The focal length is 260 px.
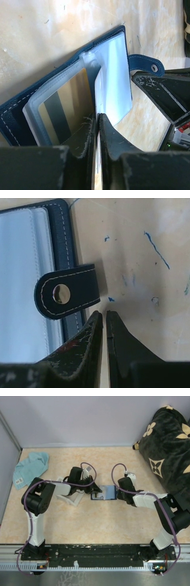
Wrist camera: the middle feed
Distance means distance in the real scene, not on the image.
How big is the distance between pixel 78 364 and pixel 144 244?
8.6 cm

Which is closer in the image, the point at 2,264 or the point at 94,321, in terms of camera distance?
the point at 94,321

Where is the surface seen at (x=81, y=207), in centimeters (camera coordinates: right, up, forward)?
(-0.8, 5.0, 14.7)

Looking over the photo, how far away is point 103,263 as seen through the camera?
0.488 feet

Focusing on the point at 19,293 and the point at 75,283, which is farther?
the point at 19,293

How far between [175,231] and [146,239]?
0.052 ft

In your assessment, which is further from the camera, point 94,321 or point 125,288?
point 125,288

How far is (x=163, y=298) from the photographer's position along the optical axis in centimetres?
14.2

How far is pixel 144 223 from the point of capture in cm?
13.7

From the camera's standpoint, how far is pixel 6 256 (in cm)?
15.7

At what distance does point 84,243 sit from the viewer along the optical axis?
0.150 meters

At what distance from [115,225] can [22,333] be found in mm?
86

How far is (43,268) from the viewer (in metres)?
0.150

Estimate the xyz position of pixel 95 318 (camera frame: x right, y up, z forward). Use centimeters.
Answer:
(0.0, -1.3, 12.8)

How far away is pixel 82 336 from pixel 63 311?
20mm

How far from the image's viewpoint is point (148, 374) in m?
0.033

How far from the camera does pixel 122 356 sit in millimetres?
83

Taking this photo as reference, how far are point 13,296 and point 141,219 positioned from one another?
89 millimetres

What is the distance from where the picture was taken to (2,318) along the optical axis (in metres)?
0.164

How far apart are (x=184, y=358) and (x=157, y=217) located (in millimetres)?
81

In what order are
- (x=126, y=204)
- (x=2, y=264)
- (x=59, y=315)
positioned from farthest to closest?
(x=2, y=264) > (x=126, y=204) > (x=59, y=315)

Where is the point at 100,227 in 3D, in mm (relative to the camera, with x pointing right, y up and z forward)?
(3, 38, 145)

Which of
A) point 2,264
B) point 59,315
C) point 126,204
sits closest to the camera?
point 59,315
